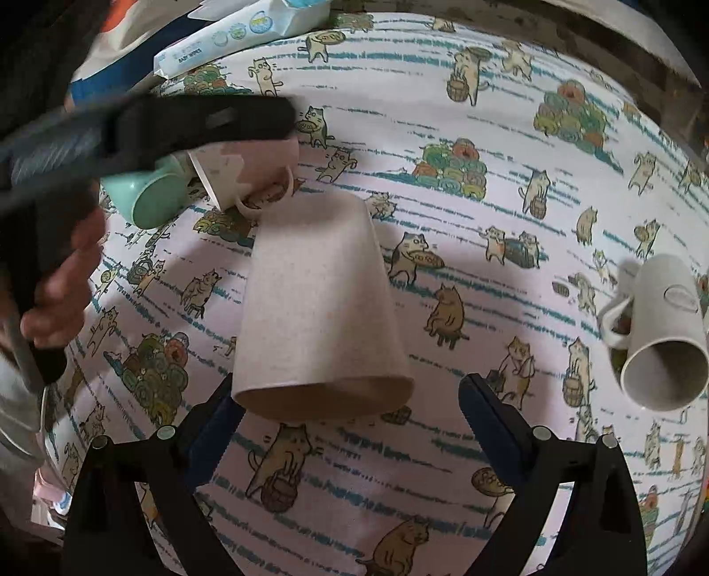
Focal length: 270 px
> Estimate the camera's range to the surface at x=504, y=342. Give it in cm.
15.3 centimeters
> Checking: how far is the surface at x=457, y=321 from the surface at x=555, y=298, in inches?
3.5 inches
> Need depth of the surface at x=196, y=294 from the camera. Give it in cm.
18.8 centimeters
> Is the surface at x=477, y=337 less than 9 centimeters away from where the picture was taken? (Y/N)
N
